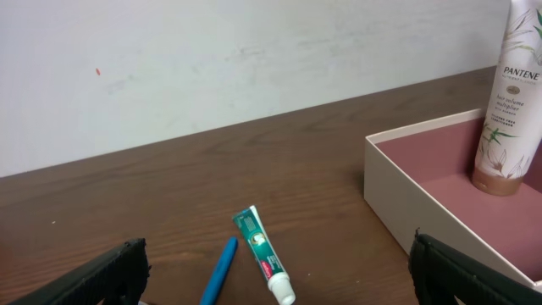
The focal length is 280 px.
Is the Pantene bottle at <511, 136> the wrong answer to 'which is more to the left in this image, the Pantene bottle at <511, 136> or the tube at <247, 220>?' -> yes
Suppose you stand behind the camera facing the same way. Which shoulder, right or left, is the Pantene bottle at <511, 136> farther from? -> left
